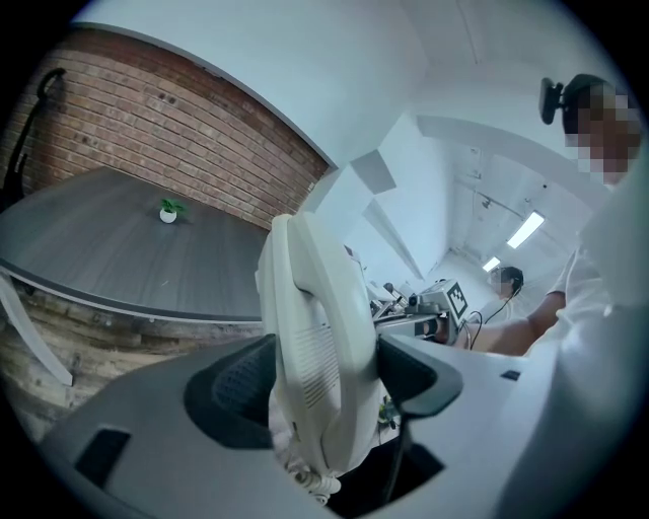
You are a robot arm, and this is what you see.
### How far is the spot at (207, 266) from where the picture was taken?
40.5 centimeters.

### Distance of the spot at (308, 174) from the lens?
102.4 centimeters.

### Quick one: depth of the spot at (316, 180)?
108.6 centimeters.

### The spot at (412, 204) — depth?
166.7 centimeters.

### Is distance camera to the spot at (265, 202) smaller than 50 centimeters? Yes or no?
No.

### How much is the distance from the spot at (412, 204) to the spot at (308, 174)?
135.1 centimeters.

